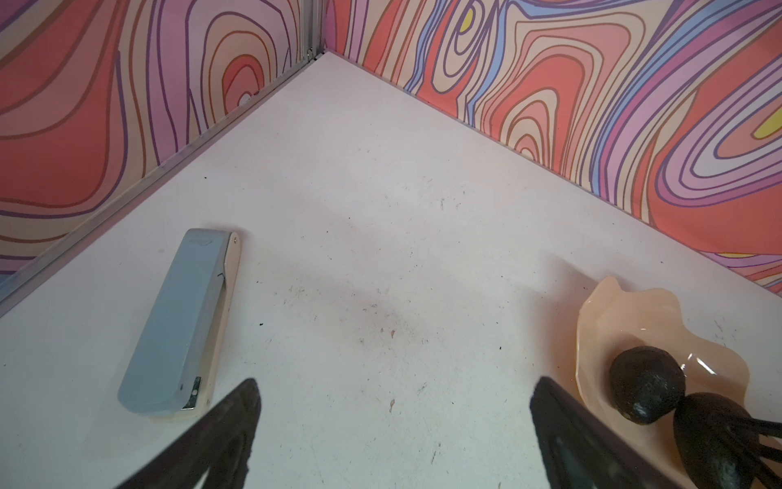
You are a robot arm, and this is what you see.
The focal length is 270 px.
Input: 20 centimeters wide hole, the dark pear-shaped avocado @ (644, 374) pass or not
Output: Yes.
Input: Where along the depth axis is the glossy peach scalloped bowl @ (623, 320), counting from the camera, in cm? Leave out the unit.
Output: 35.9
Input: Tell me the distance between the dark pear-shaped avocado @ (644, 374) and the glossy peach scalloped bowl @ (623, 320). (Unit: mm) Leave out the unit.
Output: 76
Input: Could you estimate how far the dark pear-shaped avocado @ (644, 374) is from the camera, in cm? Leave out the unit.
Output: 29.9
